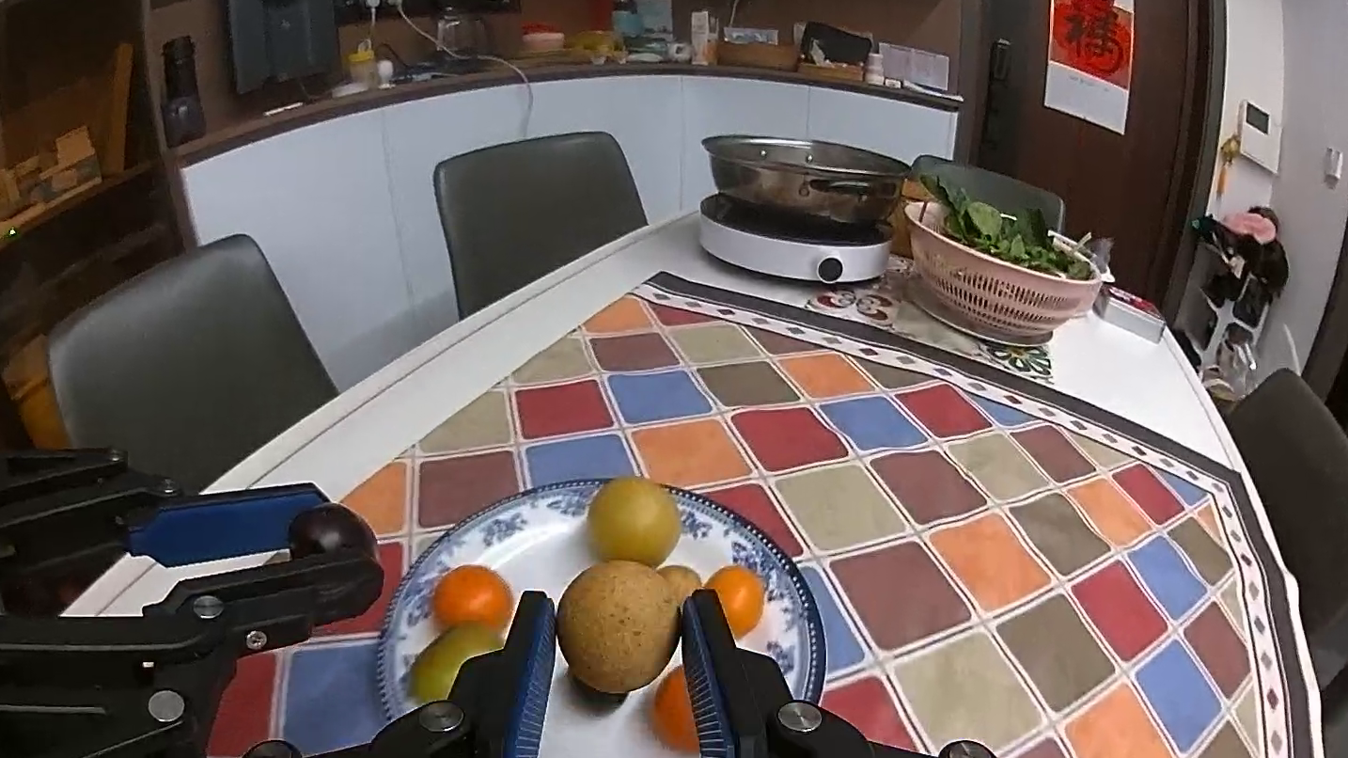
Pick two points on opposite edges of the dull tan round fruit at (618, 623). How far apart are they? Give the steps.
Real span ≈ 2.8 cm
Edge pixels: (618, 560), (618, 692)
Apparent span = 692 − 560 = 132 px
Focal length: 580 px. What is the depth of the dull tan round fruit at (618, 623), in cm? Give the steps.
Distance from the camera = focal length × real span ÷ apparent span = 580 × 2.8 ÷ 132 = 12.3 cm
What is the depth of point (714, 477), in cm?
36.8
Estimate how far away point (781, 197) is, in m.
0.561
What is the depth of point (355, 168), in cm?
84.4
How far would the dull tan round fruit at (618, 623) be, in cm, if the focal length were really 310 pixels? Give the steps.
Distance from the camera = focal length × real span ÷ apparent span = 310 × 2.8 ÷ 132 = 6.6 cm
